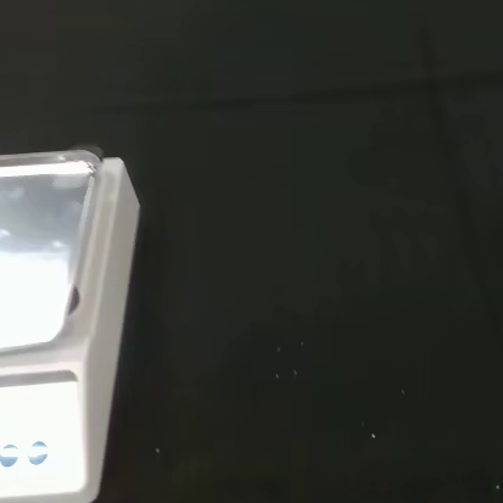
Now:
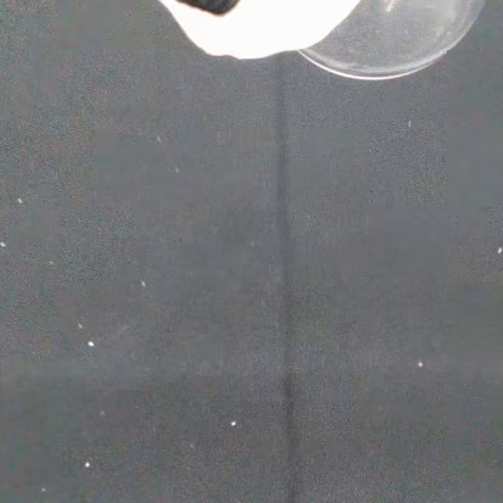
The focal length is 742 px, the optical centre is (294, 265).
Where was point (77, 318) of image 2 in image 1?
[362, 420]
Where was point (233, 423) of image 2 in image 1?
[498, 490]
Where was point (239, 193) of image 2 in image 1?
[463, 323]
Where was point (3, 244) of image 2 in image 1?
[299, 372]
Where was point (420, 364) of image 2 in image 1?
out of view
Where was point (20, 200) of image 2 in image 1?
[305, 341]
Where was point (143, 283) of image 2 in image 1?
[405, 392]
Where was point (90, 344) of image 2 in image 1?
[376, 438]
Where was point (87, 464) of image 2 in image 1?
out of view
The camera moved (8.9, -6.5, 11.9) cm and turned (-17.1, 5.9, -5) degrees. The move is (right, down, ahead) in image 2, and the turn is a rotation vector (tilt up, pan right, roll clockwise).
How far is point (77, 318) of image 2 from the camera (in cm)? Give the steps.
Match in image 1: (362, 420)
Lens distortion: small
With the camera's turn undone = (362, 420) rotated by (17.1, -5.9, 5) degrees = (281, 198)
Parallax in x = 281 - 77 = 204 px
Pixels from centre = 281 - 294 = -13 px
Depth = (focal length * move right - pixels from centre * move ahead) / parallax = (742 * 8.9 - (-13) * 11.9) / 204 = (6603.8 - (-154.7)) / 204 = 6758.5 / 204 = 33.1 cm
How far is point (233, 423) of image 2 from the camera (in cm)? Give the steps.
Match in image 1: (498, 490)
Lens distortion: small
With the camera's turn undone = (498, 490) rotated by (17.1, -5.9, 5) degrees = (401, 272)
Parallax in x = 401 - 233 = 168 px
Pixels from centre = 401 - 294 = 107 px
Depth = (focal length * move right - pixels from centre * move ahead) / parallax = (742 * 8.9 - 107 * 11.9) / 168 = (6603.8 - 1273.3) / 168 = 5330.5 / 168 = 31.7 cm
